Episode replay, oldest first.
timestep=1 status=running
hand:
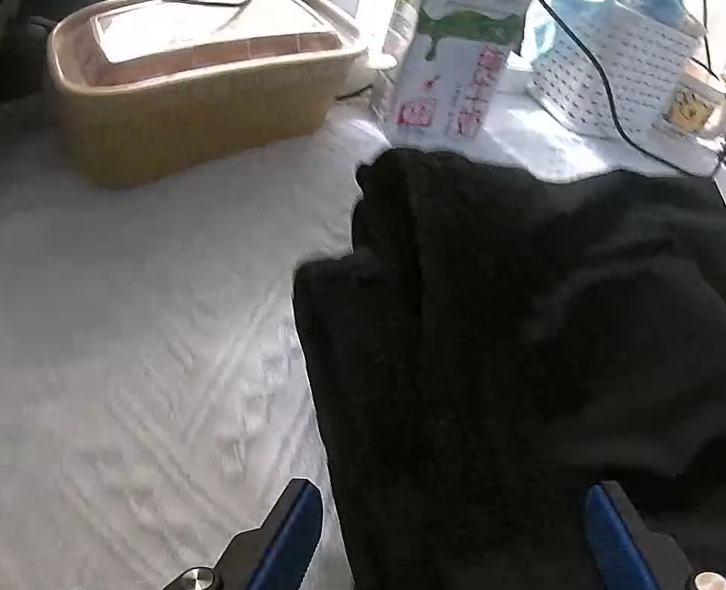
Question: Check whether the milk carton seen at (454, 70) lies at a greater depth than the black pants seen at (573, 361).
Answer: Yes

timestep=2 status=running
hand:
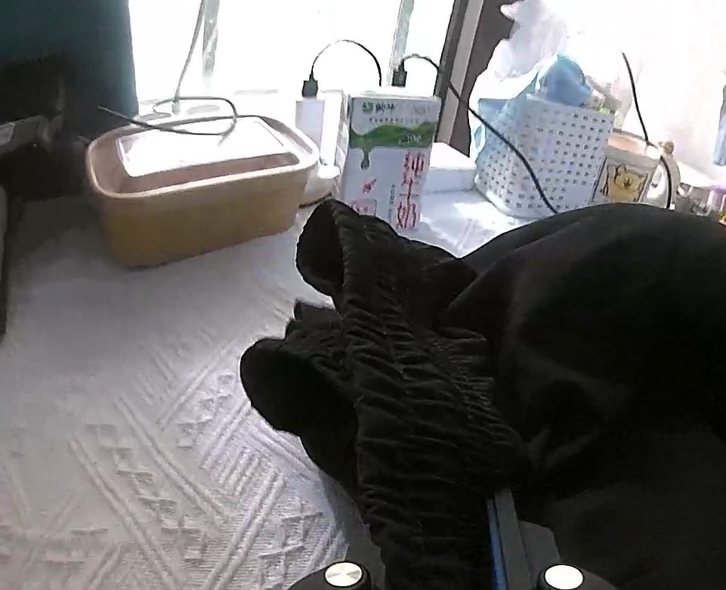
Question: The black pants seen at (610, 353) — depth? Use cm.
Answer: 11.9 cm

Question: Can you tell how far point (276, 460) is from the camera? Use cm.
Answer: 18.5 cm

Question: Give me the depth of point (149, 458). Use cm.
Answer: 17.8 cm

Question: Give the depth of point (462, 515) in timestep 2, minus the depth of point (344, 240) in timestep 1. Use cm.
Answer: -10.8 cm

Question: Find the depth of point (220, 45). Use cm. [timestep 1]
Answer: 18.9 cm

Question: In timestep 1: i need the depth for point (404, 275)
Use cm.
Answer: 17.3 cm

